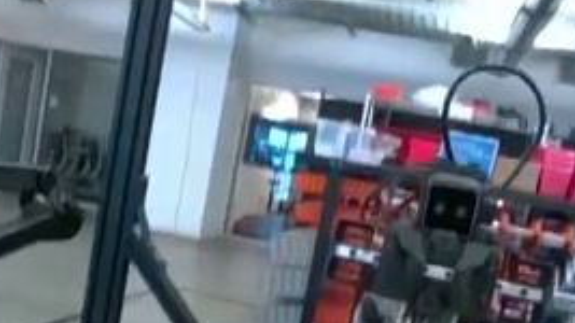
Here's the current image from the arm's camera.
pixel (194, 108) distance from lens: 17.2 ft
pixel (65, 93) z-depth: 17.0 ft
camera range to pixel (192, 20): 17.4 ft
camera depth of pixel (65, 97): 17.0 ft
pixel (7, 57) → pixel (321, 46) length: 7.6 ft
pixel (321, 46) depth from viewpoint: 17.0 ft
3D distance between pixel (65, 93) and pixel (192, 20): 3.5 ft
